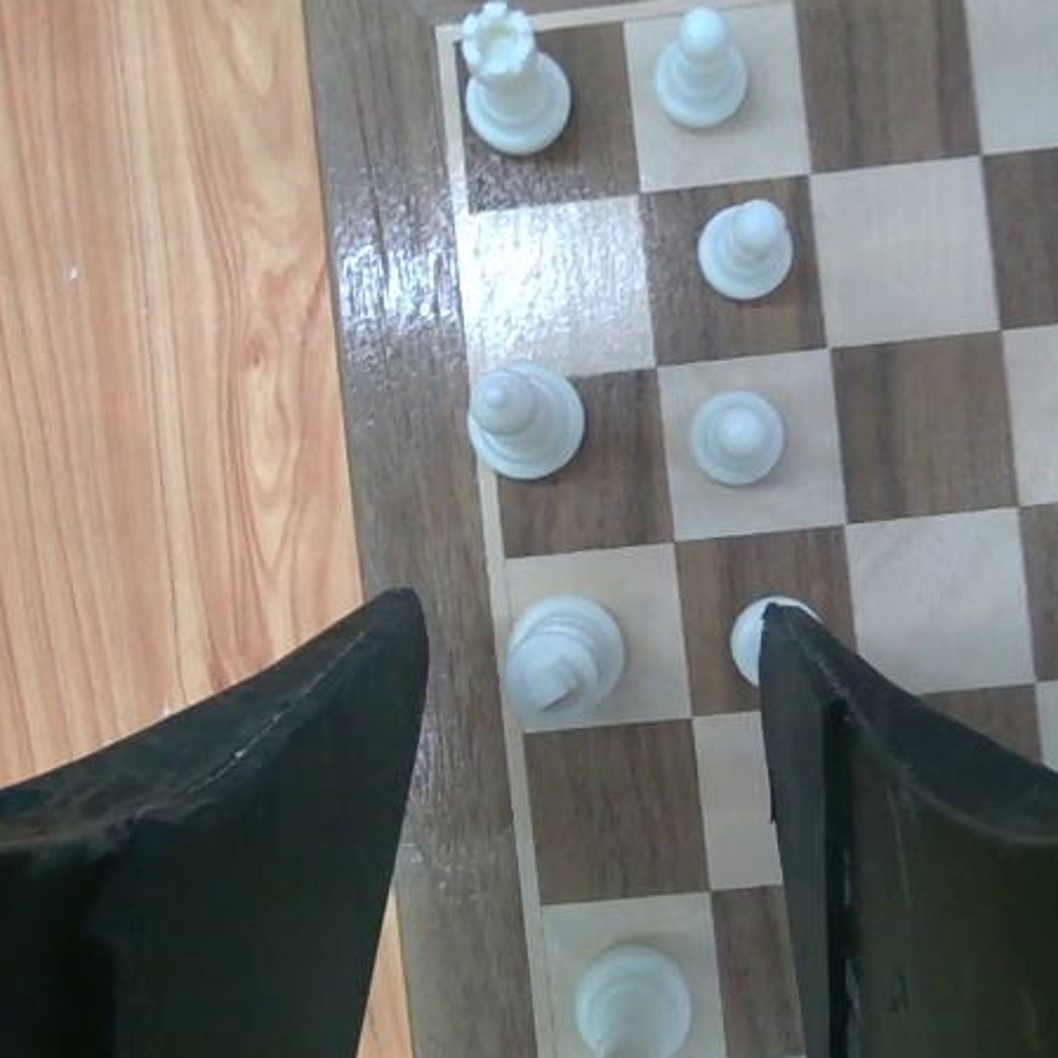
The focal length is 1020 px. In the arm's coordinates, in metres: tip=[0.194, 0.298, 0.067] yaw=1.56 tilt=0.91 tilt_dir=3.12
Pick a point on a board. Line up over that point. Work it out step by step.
Board: pixel (1052, 291)
Going straight down, the gripper lands at: (594, 607)
Offset right in the picture ≈ 0.079 m
Offset up in the picture ≈ 0.055 m
Picture right, in the arm's axes = (cos(yaw), sin(yaw)) = (cos(1.56), sin(1.56)) = (0.011, 1.000)
Picture up, in the arm's axes = (-sin(yaw), cos(yaw)) = (-1.000, 0.011)
Move = offset right × picture right + offset up × picture up = 0.079 × (0.011, 1.000) + 0.055 × (-1.000, 0.011) = (-0.054, 0.080) m
Goal = tip + move = (0.194, 0.298) + (-0.054, 0.080) = (0.140, 0.378) m
Length of the move = √((-0.054)² + 0.080²) = 0.097 m
Lined up already (within 0.02 m)? 0.097 ≥ 0.02, so no
